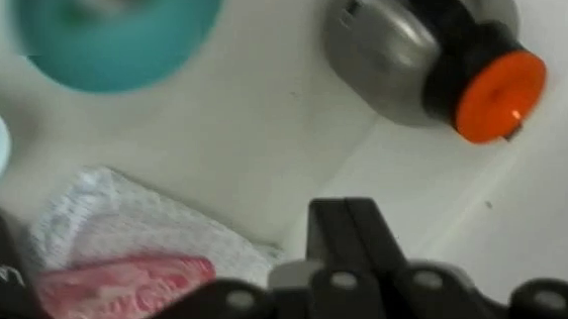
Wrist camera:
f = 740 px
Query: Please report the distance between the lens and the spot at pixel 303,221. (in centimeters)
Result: about 95.6 cm
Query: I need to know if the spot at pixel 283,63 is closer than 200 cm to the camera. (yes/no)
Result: yes
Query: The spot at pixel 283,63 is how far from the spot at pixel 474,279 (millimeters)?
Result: about 296 mm
